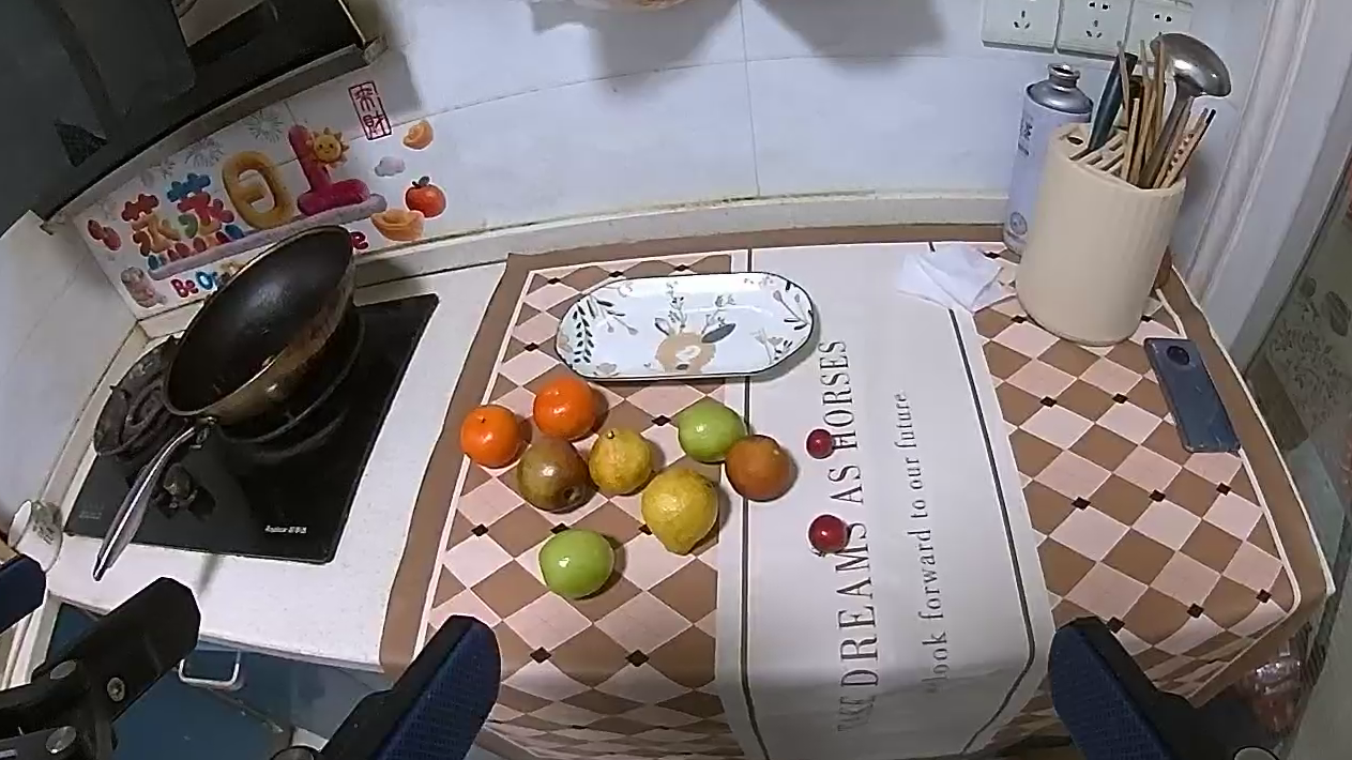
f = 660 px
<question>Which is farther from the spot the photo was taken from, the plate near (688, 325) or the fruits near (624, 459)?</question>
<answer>the plate</answer>
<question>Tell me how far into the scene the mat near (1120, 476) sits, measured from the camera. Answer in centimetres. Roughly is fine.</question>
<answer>57 centimetres</answer>
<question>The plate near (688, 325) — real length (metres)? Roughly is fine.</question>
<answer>0.29 metres</answer>
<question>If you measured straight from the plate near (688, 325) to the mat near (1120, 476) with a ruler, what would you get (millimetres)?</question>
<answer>478 millimetres</answer>
